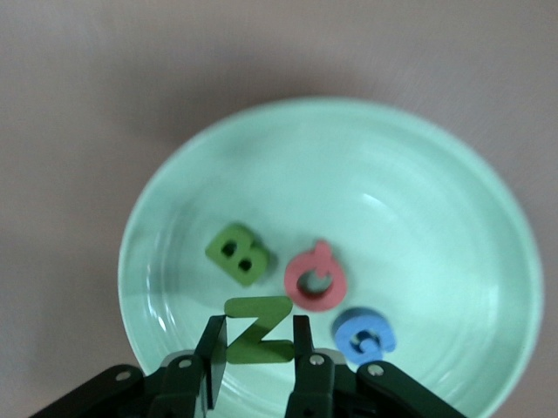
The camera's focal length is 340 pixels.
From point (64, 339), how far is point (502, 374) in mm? 249 millimetres
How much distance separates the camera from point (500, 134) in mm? 155 millimetres
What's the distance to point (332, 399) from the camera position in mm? 91 millimetres
